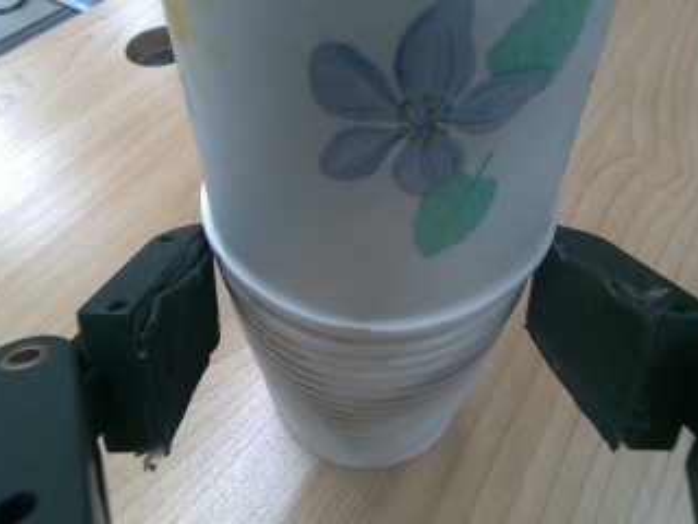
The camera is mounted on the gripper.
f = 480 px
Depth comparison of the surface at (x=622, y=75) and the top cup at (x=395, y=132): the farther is the surface at (x=622, y=75).
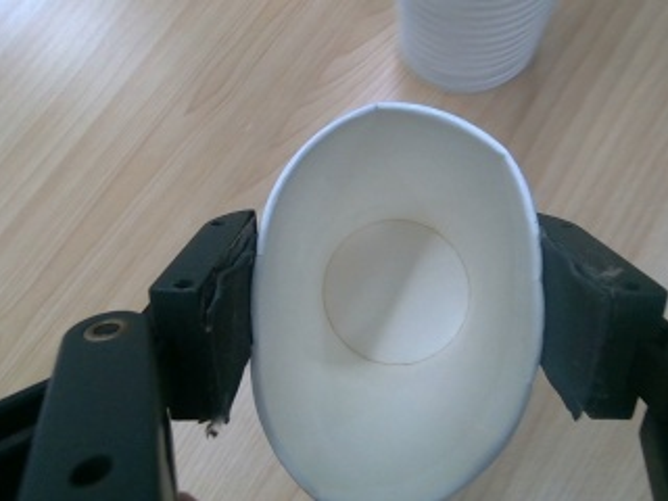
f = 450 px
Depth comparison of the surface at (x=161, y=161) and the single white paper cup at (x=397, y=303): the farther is the surface at (x=161, y=161).
